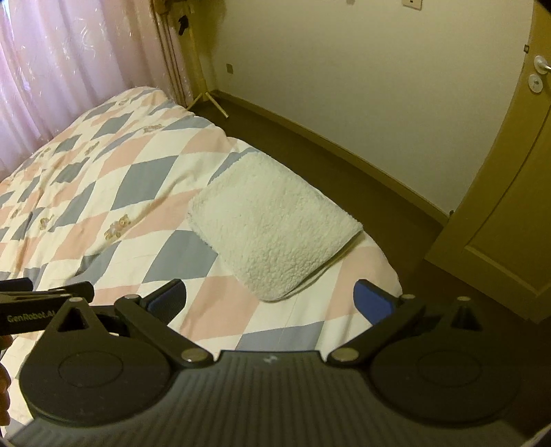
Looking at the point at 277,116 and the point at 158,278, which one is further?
the point at 277,116

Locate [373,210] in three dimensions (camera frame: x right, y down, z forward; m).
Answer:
(0.546, -0.059, 1.314)

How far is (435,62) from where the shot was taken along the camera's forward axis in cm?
75.0

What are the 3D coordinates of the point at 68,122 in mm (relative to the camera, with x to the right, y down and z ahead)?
(-1502, -727, 1333)

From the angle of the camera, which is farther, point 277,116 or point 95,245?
point 277,116

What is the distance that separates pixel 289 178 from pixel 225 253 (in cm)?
19.8

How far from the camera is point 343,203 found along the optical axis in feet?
4.441

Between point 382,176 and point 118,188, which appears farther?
point 382,176

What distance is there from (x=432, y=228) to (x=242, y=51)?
5.675 ft

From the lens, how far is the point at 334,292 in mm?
426

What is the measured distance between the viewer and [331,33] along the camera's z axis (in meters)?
1.024

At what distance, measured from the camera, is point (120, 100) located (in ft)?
3.484

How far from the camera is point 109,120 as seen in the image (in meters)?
0.928

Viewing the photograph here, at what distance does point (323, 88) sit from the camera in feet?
4.336

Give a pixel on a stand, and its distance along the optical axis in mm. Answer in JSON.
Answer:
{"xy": [203, 82], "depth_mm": 1926}

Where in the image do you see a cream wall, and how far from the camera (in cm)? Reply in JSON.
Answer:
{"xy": [361, 68], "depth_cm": 105.2}

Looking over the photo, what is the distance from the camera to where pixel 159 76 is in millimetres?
1640

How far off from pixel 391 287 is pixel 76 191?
36.62 inches

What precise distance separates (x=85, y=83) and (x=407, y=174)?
7.206 ft

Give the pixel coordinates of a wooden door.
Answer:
[509,192]

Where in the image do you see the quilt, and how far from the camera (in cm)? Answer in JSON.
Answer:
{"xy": [113, 179], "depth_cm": 62.0}
